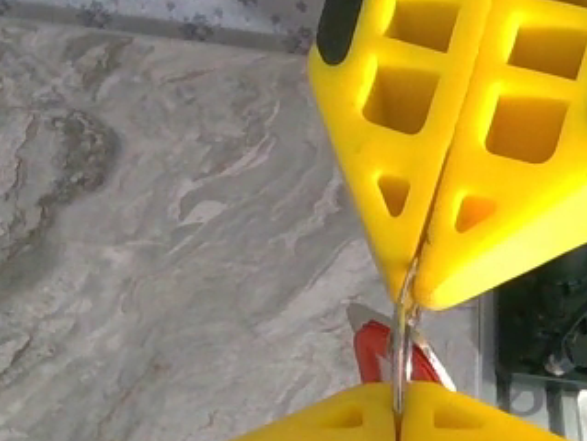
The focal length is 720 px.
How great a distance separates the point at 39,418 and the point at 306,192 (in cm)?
23.7

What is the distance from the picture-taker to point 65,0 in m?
0.813

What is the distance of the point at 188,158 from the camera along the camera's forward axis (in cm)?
58.6

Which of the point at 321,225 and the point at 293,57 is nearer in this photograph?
the point at 321,225

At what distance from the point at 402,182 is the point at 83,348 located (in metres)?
0.385

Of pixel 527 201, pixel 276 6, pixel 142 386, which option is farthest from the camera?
pixel 276 6

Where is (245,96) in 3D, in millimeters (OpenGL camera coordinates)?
(-42, 112, -651)

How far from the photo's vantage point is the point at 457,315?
46.9 centimetres

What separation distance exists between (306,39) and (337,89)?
0.695 metres

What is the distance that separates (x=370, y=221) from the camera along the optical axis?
10.6 centimetres

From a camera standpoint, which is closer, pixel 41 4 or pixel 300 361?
pixel 300 361

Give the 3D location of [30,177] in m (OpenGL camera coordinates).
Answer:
(-0.196, 0.034, -0.568)

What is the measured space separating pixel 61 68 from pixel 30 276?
0.842 ft

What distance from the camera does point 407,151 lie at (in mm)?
104

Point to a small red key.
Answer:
(376,357)

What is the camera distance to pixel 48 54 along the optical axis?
2.291ft

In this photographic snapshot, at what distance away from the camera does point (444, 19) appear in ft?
0.347

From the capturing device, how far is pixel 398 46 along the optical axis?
0.105 metres
